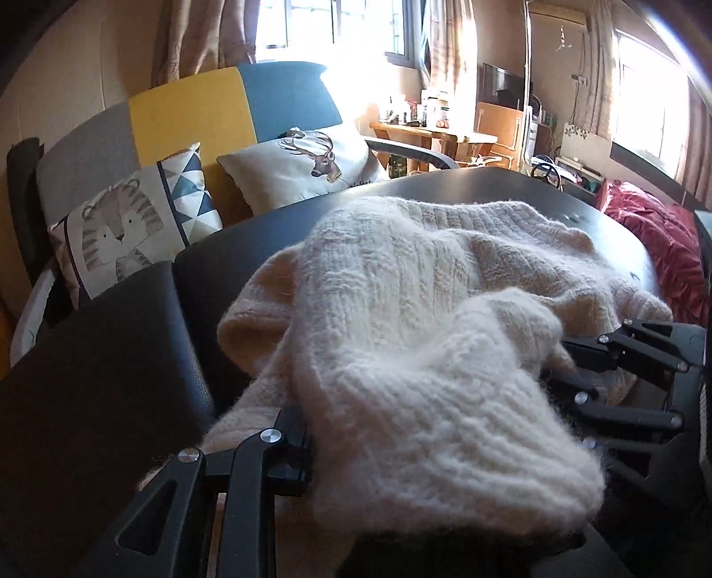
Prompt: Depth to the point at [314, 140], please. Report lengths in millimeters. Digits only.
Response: 729

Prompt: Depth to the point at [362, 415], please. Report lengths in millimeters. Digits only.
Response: 75

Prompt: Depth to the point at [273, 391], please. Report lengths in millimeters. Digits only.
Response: 109

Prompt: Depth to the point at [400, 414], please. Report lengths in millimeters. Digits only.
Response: 72

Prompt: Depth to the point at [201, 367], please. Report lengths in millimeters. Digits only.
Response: 184

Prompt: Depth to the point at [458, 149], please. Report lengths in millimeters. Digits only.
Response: 1070

